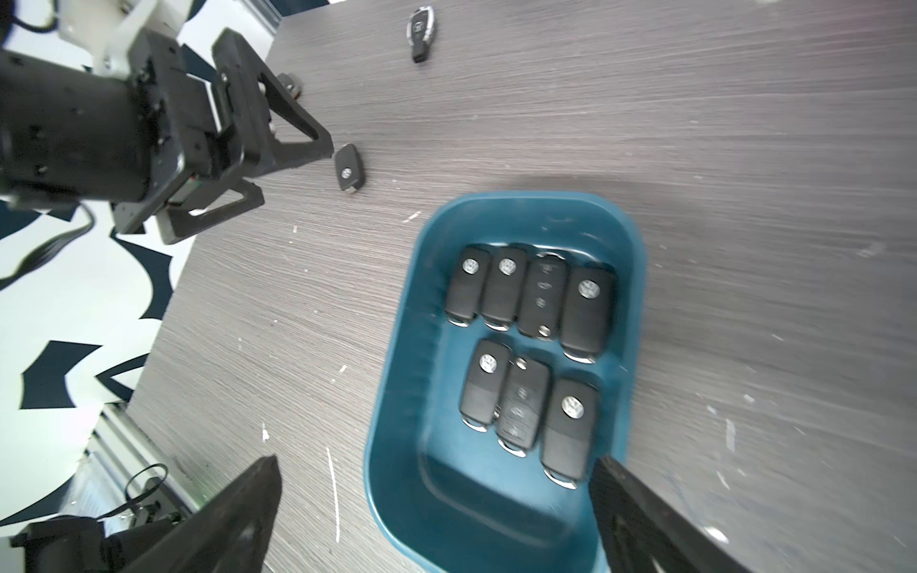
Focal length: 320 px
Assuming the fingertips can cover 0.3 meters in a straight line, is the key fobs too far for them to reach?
no
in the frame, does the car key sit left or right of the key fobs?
left
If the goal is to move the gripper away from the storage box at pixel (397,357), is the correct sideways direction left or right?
right
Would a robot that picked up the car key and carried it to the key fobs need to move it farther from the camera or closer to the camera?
closer
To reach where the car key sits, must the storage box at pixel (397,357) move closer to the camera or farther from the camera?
farther
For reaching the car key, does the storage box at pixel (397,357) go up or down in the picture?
up
